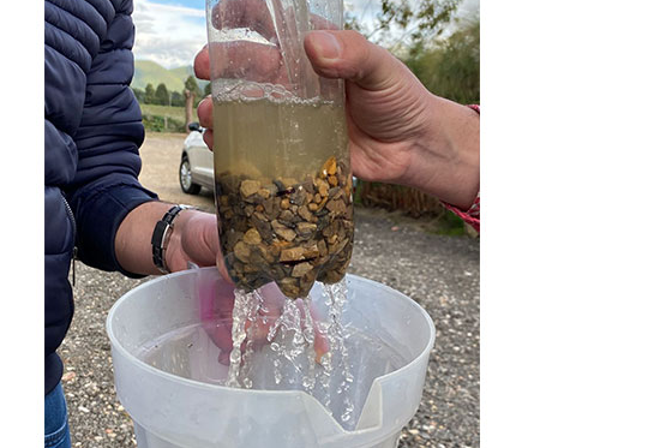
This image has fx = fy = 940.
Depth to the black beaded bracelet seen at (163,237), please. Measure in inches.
36.3
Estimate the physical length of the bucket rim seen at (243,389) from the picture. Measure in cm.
22.7
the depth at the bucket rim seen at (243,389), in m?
0.615
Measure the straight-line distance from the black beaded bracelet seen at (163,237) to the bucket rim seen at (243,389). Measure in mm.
332
